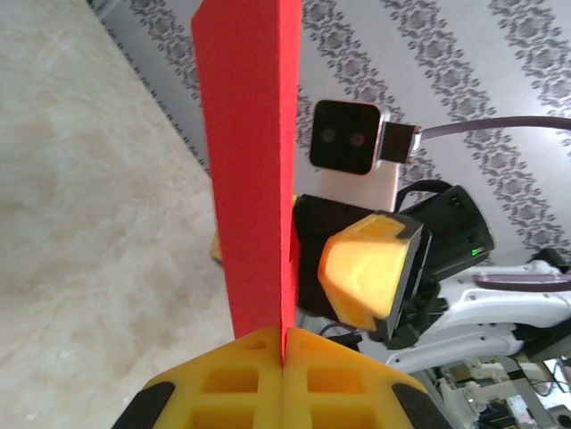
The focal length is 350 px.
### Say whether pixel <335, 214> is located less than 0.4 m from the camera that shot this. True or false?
True

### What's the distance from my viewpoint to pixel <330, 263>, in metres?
0.132

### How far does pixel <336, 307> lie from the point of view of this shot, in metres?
0.154

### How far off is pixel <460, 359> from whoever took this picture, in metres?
0.443

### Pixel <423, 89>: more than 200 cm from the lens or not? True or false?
False

